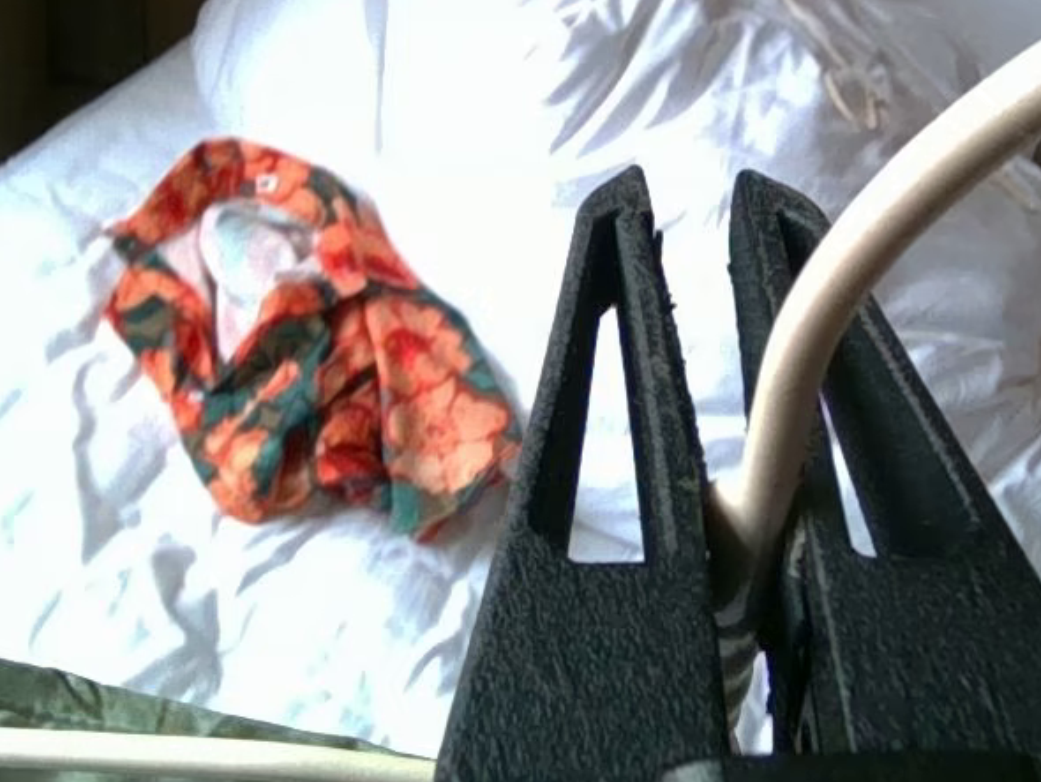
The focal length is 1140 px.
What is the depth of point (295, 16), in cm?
112.5
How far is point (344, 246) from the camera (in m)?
0.957
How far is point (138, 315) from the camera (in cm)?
96.4
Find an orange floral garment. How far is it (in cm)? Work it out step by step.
Position in the image: (313, 364)
Opposite edges: (185, 445), (405, 265)
Span in the image = sqrt((405 - 185)^2 + (445 - 265)^2) = 284 px
Physical span ≈ 22.5 cm
Depth = focal length * physical span / span in the image = 1140 * 22.5 / 284 = 90.3 cm
